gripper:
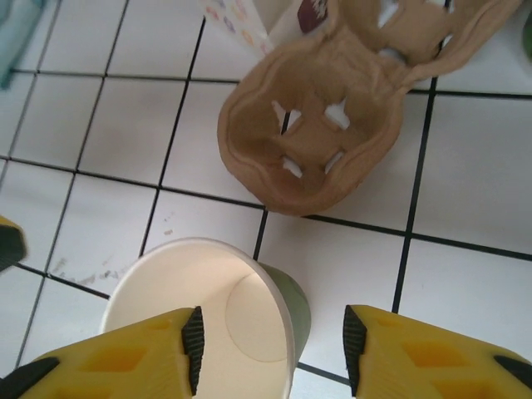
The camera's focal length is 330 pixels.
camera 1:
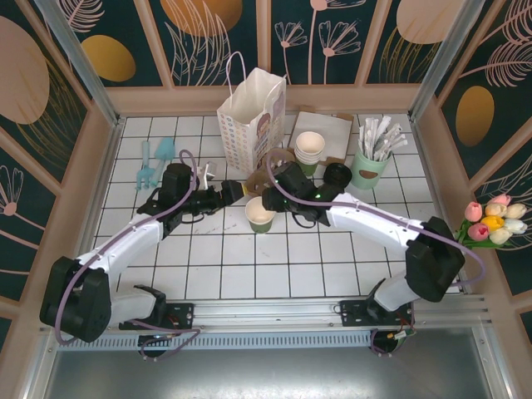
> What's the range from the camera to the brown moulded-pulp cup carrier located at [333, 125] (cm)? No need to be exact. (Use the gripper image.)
24
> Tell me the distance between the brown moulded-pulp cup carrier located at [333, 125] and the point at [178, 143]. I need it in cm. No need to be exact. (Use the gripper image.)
13
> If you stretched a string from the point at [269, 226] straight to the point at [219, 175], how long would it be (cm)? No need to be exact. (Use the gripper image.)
6
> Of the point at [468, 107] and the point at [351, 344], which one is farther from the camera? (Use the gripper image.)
point at [468, 107]
